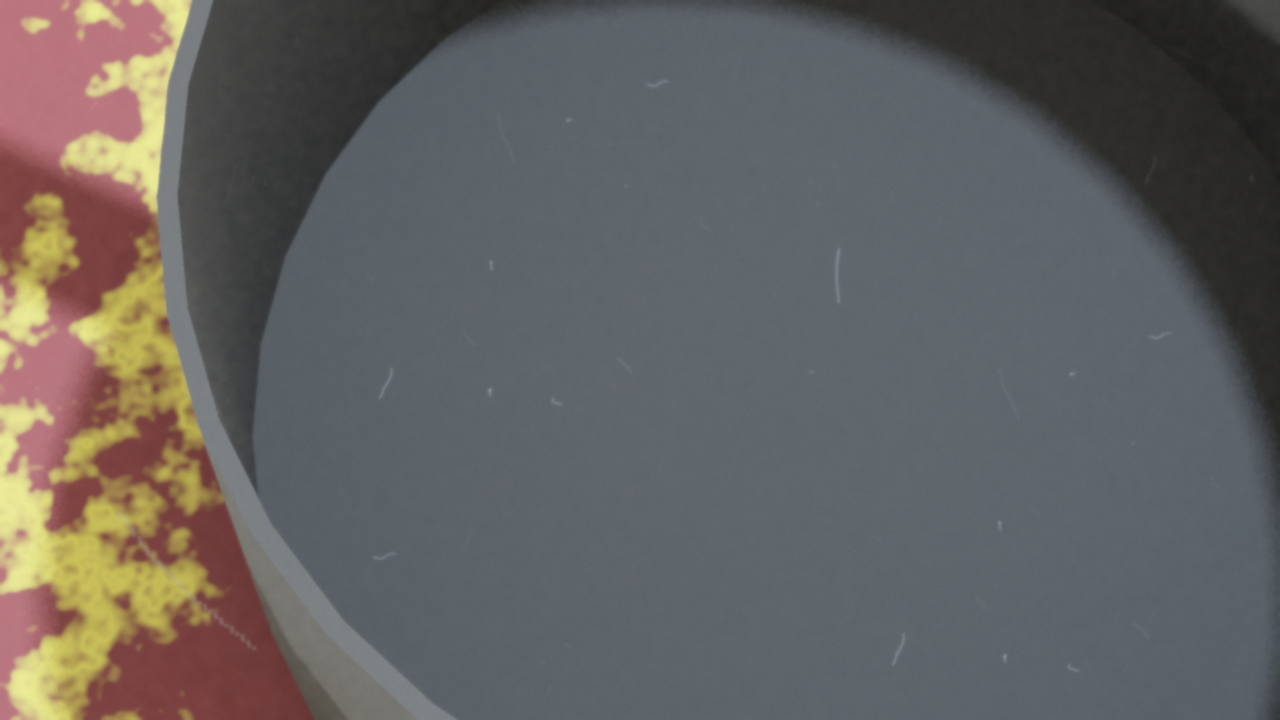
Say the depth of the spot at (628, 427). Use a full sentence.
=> The spot at (628, 427) is at a depth of 640 mm.
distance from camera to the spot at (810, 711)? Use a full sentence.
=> In this image, the depth of the spot at (810, 711) is roughly 625 mm.
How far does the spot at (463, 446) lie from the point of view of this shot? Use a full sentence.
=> The camera sees the spot at (463, 446) at a depth of 638 mm.
